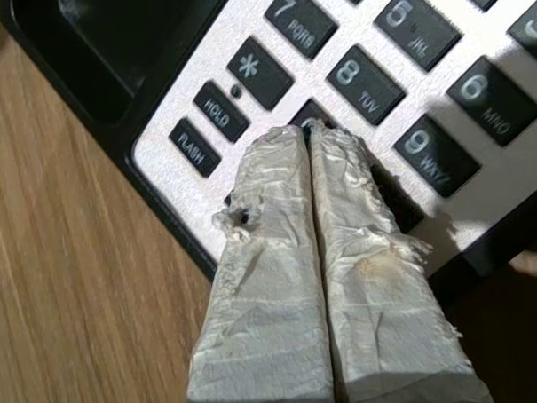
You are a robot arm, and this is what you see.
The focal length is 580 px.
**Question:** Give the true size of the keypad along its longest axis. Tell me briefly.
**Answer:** Probably 1.5 cm.

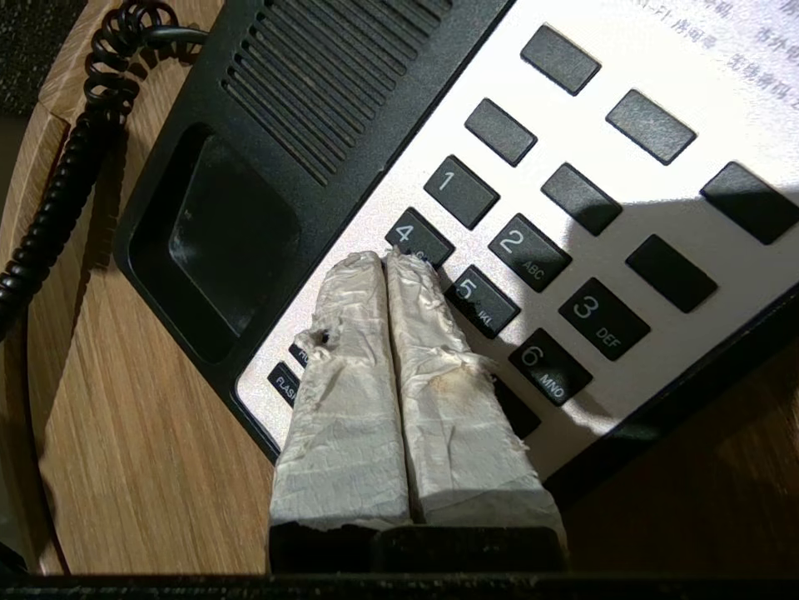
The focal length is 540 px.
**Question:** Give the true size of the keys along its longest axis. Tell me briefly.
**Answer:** Probably 1.5 cm.

